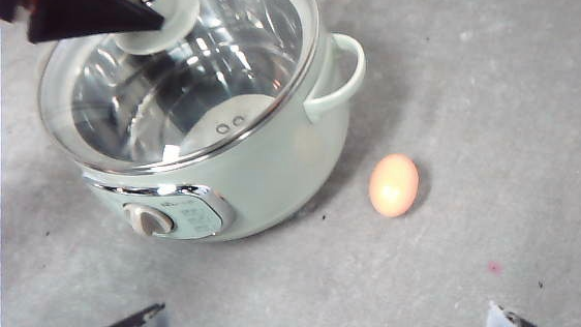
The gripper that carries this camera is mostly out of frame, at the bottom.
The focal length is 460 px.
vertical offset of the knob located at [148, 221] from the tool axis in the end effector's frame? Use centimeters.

Go 5.7 centimeters down.

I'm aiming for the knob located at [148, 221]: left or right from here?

Pretty sure it's left.

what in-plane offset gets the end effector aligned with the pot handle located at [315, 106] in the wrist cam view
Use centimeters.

Translate 1.7 centimeters left and 3.1 centimeters up.

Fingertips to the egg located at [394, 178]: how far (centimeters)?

Something like 27.8 centimeters.

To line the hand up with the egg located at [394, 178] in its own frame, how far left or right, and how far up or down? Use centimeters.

Go 4.8 centimeters right and 3.4 centimeters down.

